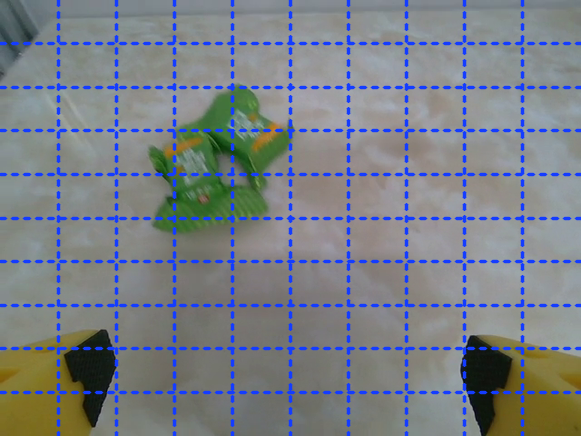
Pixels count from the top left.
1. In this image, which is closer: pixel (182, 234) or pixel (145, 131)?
pixel (182, 234)
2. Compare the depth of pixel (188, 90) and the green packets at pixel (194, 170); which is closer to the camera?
the green packets at pixel (194, 170)
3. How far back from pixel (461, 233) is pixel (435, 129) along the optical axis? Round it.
5 centimeters
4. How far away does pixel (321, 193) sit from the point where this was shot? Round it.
23 centimeters
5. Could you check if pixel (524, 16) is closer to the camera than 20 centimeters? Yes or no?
no
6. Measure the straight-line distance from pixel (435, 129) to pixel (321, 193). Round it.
11 centimeters
